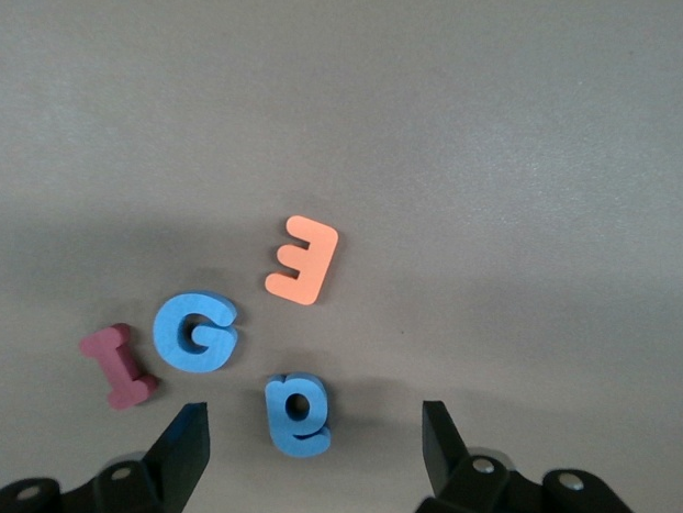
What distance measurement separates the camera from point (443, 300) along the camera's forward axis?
17.1 centimetres

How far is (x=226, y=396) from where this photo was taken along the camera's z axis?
0.569 feet

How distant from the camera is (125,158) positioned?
0.164 metres

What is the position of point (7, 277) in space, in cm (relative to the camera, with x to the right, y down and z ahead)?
(-13.3, 0.8, 16.7)

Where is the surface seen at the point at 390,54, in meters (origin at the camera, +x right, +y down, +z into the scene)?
(0.019, -0.077, 0.162)

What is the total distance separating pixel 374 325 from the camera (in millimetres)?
172

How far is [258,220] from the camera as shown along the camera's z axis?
167 millimetres

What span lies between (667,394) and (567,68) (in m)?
0.141

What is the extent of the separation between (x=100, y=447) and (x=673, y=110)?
26.9 cm

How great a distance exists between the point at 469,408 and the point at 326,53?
0.502ft

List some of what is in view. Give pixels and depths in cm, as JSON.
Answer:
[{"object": "orange letter", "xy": [303, 259], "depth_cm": 16.1}, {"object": "blue letter", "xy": [196, 332], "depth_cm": 16.4}]

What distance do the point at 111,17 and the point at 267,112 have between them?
0.068 metres

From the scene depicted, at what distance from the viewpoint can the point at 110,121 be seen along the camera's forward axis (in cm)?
16.3

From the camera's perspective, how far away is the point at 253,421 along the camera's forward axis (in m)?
0.175

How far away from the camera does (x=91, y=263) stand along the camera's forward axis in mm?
167
